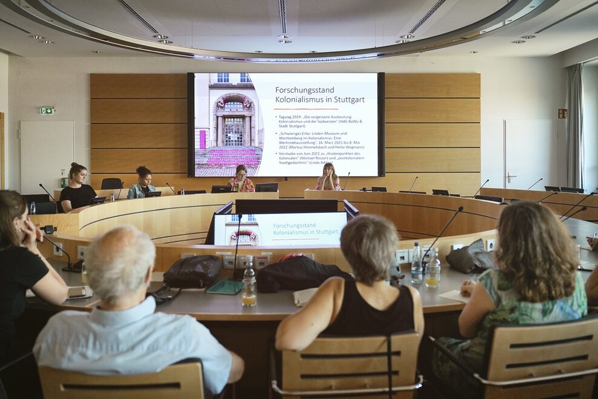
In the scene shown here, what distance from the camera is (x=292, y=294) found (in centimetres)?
223

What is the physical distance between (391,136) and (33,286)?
24.3ft

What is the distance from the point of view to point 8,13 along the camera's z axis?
5844 millimetres

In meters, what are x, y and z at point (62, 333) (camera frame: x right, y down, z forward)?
(-0.70, 0.40, 1.31)

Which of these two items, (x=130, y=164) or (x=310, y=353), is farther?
(x=130, y=164)

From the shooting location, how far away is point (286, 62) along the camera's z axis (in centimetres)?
759

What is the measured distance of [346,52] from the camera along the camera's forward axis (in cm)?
689

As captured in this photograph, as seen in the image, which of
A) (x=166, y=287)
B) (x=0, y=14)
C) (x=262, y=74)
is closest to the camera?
(x=166, y=287)

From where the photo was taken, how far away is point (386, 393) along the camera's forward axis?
1.50 metres

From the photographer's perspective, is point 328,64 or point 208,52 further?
point 328,64

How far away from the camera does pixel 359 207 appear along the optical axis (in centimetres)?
680

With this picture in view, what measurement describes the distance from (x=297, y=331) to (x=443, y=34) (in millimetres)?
5749

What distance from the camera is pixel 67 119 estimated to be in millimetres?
8438

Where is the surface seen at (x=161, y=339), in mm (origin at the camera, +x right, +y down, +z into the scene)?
(-406, 414, 1310)

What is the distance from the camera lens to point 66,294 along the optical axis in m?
1.97

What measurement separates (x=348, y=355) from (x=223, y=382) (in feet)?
1.41

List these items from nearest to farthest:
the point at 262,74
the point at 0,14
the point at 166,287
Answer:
the point at 166,287 → the point at 0,14 → the point at 262,74

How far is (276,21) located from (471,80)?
163 inches

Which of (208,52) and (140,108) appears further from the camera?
(140,108)

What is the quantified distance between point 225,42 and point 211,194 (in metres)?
2.83

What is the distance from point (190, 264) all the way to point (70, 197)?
3.57 meters

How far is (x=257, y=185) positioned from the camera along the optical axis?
668cm

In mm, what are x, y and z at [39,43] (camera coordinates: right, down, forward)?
(-4311, -2588, 7355)
